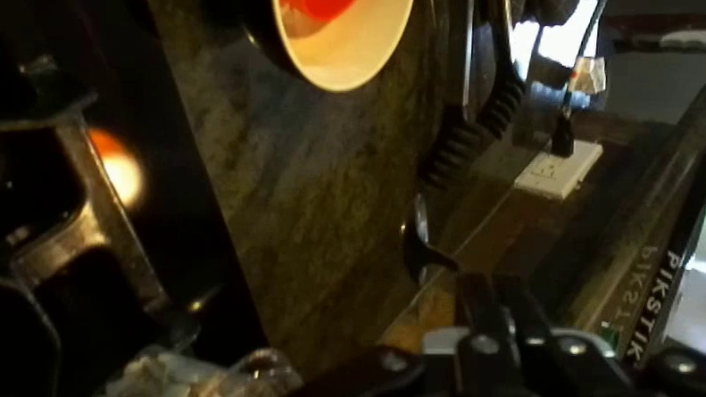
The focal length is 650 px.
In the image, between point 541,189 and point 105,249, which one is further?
point 541,189

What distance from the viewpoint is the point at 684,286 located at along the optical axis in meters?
1.84

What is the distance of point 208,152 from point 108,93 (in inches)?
2.86

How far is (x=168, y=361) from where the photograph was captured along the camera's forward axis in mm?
279

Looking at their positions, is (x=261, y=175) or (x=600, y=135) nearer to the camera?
(x=261, y=175)

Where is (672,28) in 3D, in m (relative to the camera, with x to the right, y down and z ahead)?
(1.013, -0.538, 2.101)

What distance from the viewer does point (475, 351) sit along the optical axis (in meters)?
0.12

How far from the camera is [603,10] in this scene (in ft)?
2.42

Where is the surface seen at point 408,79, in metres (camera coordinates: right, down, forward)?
(0.043, -0.091, 0.513)

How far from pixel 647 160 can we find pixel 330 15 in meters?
0.54

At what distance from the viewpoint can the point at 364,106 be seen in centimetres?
47.8

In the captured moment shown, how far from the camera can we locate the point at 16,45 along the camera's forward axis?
0.25m

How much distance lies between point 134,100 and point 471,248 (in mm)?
442

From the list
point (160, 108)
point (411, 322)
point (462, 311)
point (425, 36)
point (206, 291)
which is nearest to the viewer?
point (462, 311)

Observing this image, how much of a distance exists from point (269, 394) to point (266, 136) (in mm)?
186

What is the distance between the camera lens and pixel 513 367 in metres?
0.12

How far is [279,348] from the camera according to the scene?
469 millimetres
